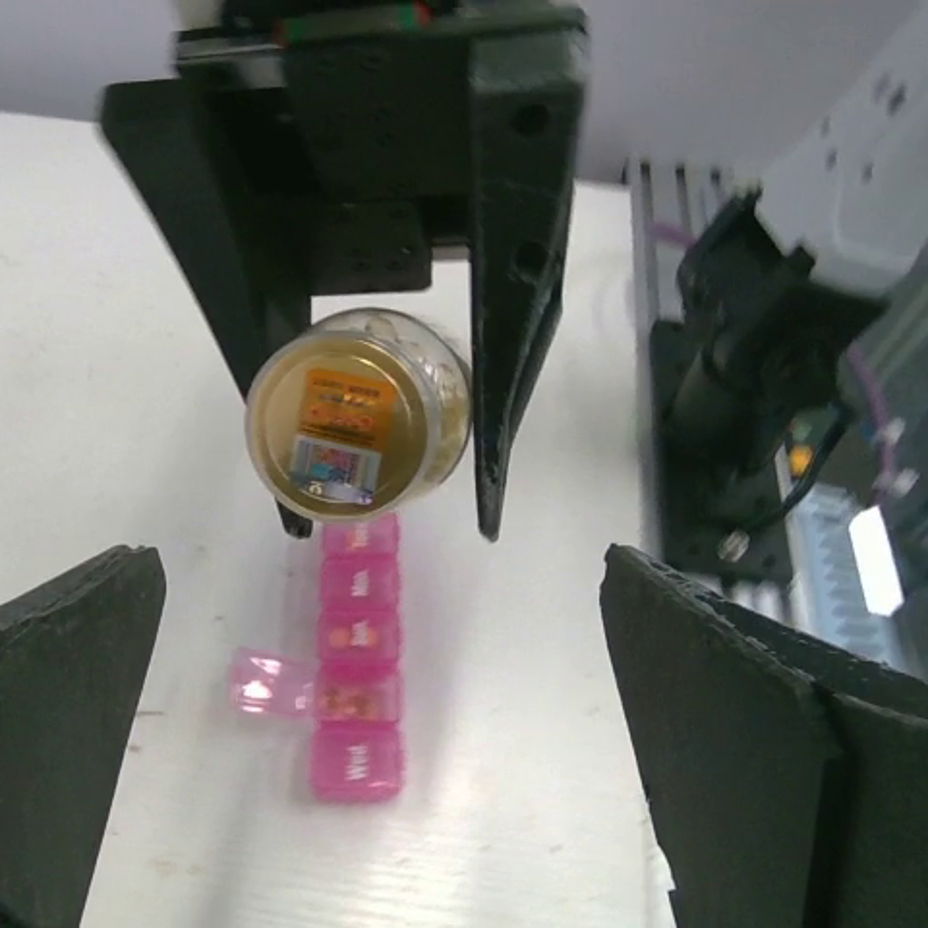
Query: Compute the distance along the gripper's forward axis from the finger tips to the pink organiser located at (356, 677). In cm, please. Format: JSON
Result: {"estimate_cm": 6.8}
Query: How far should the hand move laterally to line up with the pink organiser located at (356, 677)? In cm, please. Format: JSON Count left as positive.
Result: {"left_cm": 1.0}
